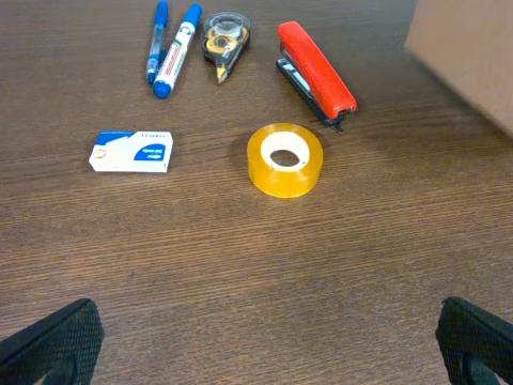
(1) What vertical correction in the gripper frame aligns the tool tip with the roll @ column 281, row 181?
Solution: 0.024 m down.
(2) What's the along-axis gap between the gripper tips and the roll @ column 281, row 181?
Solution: 0.145 m.
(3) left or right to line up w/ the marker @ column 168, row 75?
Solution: Left.
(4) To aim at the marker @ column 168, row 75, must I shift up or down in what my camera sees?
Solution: Up.
